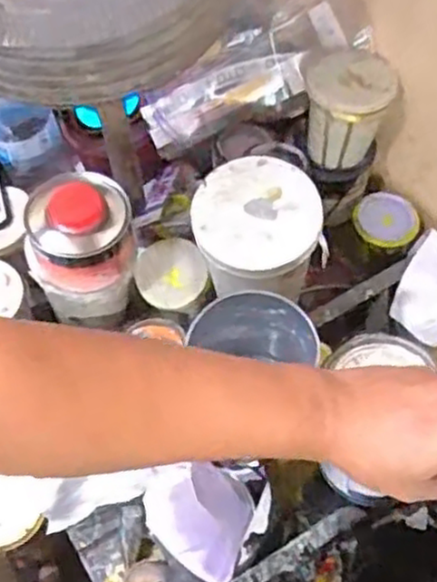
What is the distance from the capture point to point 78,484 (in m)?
0.71

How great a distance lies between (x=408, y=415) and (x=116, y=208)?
16.90 inches

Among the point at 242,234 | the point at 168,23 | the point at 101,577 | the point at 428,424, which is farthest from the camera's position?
the point at 101,577

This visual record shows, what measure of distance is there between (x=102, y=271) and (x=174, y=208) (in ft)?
0.50

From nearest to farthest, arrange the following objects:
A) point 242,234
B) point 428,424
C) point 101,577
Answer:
point 428,424 < point 242,234 < point 101,577

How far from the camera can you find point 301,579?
71.5cm

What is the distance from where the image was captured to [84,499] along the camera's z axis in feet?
2.37

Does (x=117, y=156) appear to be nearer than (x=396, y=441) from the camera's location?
No

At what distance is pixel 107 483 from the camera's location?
0.72 meters

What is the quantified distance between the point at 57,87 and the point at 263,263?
0.21 metres

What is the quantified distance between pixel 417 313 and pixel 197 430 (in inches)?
17.03

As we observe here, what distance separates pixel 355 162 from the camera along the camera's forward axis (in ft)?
2.69

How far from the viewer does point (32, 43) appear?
0.53 meters

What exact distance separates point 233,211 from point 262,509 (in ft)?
0.90

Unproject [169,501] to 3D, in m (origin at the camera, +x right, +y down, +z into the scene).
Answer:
(-0.048, 0.205, 0.694)

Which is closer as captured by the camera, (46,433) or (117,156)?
(46,433)

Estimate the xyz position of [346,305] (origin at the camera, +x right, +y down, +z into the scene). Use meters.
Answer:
(0.135, 0.016, 0.767)

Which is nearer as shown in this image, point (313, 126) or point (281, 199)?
point (281, 199)

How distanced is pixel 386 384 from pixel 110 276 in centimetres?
37.5

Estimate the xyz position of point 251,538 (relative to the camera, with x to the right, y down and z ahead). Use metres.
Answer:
(0.031, 0.229, 0.657)

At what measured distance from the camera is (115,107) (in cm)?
75.6

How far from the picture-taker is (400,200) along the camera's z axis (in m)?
0.85

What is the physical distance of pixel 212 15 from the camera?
1.849 feet
